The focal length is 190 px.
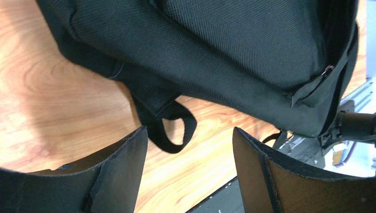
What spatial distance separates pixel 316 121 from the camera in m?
0.256

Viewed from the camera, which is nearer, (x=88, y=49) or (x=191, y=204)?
(x=88, y=49)

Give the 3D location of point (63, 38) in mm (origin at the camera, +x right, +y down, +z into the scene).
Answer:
(-86, -47, 127)

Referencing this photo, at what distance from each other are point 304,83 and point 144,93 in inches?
5.69

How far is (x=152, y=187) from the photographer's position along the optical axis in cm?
18.3

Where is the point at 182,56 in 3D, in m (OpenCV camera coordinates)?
(-0.006, -0.032, 0.119)

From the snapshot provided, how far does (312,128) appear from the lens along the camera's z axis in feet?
0.843

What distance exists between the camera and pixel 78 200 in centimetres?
5.7

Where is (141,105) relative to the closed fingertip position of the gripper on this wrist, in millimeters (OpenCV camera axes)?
(-42, -20, 16)

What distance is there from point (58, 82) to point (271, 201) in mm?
151

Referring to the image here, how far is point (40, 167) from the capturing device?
132mm

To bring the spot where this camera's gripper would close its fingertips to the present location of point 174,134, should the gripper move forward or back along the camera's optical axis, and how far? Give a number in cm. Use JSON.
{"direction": "forward", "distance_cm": 4.5}

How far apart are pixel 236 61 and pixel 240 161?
6.6cm

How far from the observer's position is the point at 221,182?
23.6cm

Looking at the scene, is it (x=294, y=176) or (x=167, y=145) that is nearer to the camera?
(x=294, y=176)

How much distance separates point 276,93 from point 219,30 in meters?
0.098

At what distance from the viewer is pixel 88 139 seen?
0.149m

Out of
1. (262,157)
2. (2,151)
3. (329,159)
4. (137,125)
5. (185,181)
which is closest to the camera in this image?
(262,157)

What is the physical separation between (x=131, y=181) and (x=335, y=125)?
457 millimetres

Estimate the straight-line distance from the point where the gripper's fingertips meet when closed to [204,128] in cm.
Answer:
6.8

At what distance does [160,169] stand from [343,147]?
1.610ft

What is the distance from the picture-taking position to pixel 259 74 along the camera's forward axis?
14.2cm

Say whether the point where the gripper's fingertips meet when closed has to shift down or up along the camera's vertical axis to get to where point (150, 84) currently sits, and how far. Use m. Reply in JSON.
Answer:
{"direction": "up", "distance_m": 0.037}

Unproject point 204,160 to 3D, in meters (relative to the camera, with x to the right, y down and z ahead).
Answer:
(0.015, 0.059, 0.219)

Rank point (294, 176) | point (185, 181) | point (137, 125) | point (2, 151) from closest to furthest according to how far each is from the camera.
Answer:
point (294, 176), point (2, 151), point (137, 125), point (185, 181)

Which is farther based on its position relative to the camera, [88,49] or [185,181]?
[185,181]

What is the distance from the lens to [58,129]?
137 millimetres
